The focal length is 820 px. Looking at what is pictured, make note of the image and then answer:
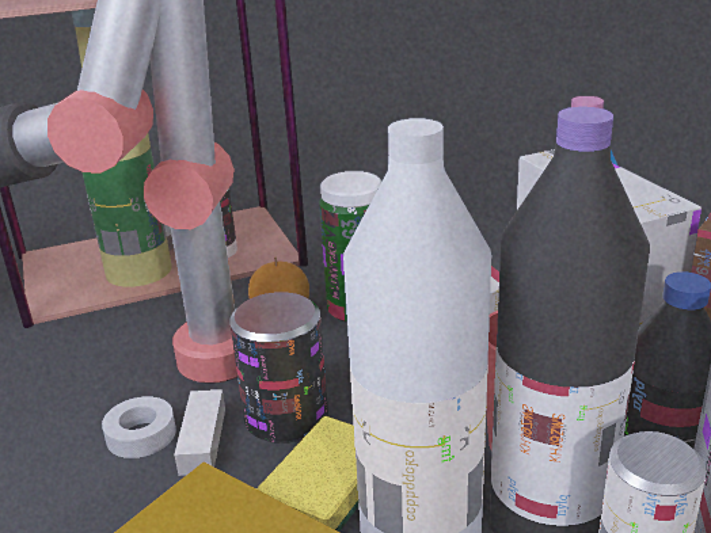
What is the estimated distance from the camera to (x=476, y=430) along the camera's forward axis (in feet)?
1.705

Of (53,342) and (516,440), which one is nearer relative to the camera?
(516,440)

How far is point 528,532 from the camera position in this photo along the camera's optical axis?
560 mm

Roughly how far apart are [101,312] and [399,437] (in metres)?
0.507

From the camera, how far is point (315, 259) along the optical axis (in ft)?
3.249

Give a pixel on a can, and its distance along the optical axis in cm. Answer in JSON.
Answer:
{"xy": [280, 365], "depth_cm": 65.5}

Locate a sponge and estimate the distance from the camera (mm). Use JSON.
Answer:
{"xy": [319, 475], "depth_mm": 623}

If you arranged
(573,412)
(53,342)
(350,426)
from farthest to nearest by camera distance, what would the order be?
(53,342) > (350,426) > (573,412)

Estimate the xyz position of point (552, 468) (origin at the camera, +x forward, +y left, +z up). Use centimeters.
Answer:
(52.6, -12.7, -13.1)

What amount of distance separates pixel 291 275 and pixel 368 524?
337 mm

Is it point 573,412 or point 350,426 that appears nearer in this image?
point 573,412

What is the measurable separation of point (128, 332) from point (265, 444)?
0.808 ft

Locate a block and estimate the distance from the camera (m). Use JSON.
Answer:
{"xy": [200, 430], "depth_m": 0.684}

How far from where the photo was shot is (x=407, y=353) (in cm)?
47.2

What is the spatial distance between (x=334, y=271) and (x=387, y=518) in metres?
0.335

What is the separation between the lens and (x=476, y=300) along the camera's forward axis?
1.544 ft

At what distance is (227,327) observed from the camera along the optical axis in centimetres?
77.4

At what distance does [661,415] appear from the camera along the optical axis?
580 mm

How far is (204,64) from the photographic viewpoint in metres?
0.663

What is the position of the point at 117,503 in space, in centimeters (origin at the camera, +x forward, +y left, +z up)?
(64.5, 18.6, -18.6)
